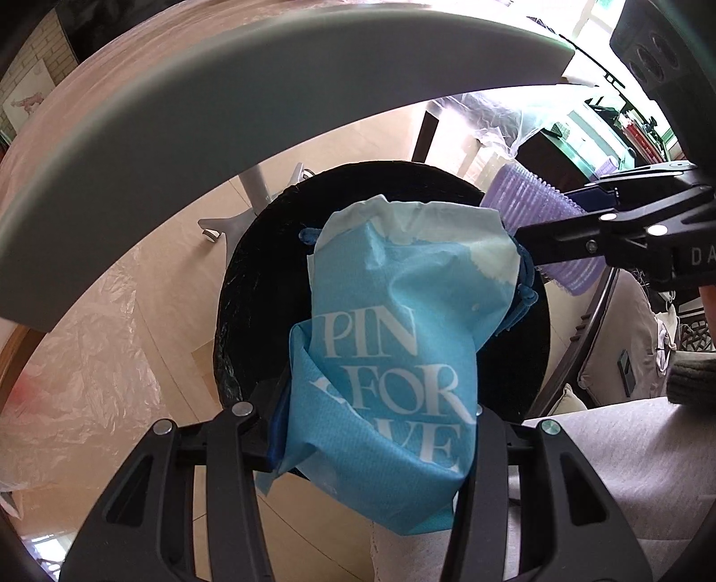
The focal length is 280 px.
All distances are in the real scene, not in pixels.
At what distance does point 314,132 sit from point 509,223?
0.086m

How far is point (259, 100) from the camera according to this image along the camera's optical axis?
0.050m

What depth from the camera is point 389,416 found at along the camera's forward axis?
0.068m

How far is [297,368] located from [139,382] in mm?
335

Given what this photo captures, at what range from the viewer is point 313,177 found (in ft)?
0.564

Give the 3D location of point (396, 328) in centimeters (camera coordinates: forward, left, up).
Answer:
(7.1, -1.1, -0.9)

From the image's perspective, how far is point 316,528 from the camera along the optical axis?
684 mm

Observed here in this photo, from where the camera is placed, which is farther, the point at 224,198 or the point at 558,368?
the point at 224,198

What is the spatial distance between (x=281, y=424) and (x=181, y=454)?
3.4 centimetres

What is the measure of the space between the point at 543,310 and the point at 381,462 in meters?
0.172

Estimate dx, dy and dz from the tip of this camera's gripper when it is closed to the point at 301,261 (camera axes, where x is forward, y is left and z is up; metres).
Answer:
(0.075, 0.041, 0.059)

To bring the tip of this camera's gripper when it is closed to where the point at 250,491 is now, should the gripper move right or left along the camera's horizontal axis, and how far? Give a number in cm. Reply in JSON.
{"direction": "left", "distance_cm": 2.4}

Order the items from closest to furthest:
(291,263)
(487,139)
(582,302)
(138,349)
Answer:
(291,263), (138,349), (487,139), (582,302)

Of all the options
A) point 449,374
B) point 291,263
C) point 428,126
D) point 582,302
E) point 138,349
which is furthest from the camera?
point 582,302

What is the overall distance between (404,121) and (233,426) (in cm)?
135.4

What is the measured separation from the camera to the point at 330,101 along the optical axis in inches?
2.42

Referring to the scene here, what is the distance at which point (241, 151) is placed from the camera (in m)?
0.060

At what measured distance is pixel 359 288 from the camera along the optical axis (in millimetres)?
81

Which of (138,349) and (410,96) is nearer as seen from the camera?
(410,96)

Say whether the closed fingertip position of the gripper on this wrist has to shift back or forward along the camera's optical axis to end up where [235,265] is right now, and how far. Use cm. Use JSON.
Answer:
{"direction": "forward", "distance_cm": 2.3}

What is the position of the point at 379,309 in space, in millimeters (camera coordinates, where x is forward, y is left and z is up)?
(75, -7, -4)

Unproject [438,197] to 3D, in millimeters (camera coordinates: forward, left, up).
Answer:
(195, -63, 73)

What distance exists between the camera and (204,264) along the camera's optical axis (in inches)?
32.71

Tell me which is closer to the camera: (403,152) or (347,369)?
(347,369)

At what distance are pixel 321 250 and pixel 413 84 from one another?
0.070 metres

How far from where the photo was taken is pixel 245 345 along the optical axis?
0.525 ft

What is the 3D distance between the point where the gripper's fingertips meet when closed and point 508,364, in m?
0.122
